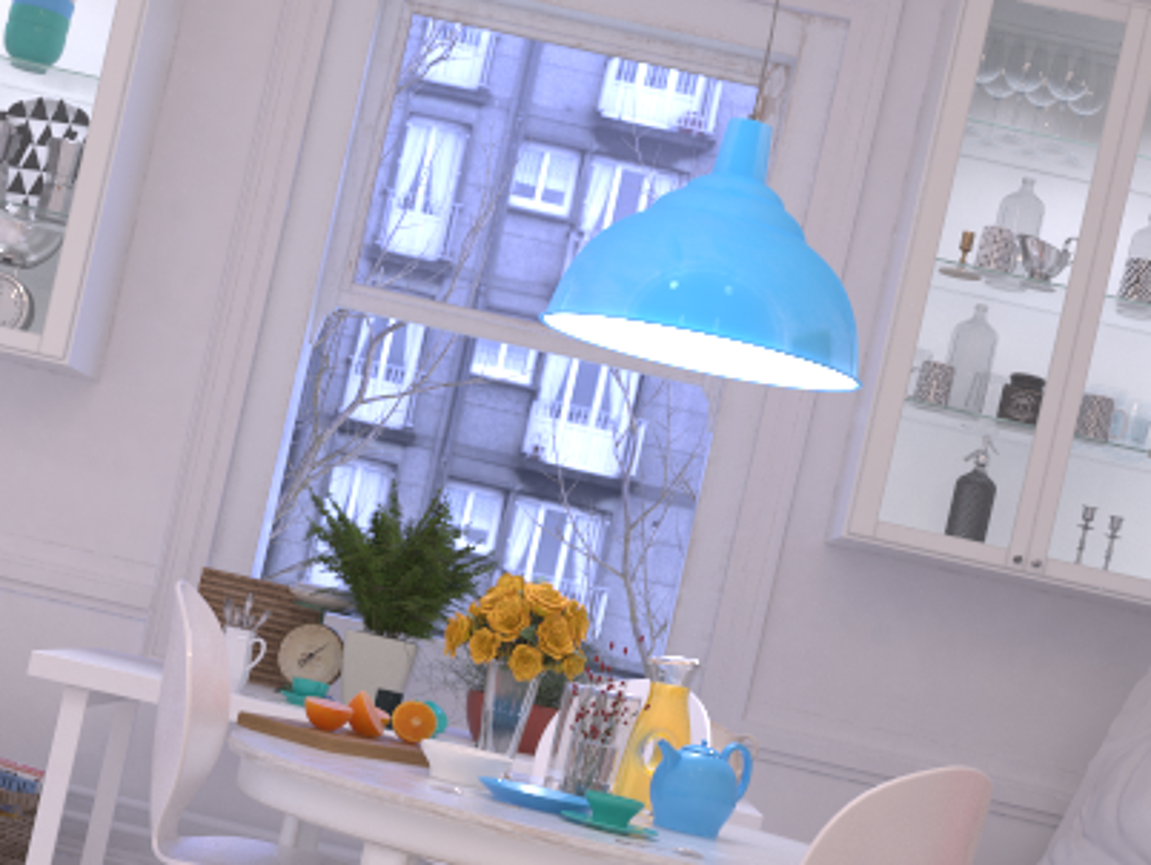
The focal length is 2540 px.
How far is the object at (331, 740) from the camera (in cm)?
419.2
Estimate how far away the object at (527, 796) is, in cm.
382.5
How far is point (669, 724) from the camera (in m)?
4.138
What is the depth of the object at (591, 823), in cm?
369.3
